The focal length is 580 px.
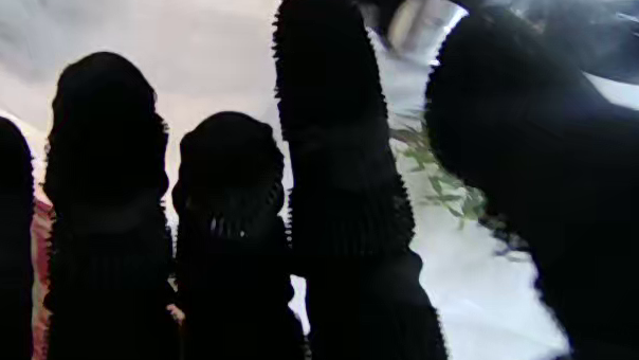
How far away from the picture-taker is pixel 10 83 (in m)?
0.29

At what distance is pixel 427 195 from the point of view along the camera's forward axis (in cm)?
68.7

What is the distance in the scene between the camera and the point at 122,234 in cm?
9.2

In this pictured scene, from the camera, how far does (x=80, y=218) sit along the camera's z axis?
0.09 metres

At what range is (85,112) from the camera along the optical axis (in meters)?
0.09

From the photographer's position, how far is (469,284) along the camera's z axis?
2.006 ft

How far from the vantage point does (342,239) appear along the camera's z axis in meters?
0.10
